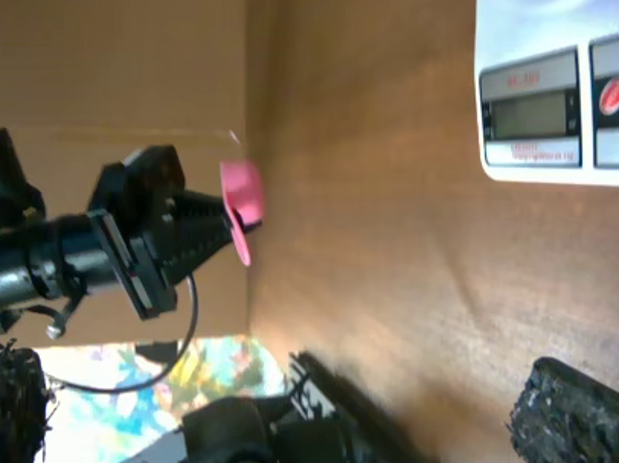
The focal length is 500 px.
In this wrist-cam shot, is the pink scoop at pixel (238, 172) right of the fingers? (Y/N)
N

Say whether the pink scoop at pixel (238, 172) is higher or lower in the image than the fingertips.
higher

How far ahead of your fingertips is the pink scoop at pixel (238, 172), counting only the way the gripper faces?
234mm

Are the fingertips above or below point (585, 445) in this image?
above

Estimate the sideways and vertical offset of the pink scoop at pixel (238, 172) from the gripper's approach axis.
left: 36mm / down: 51mm

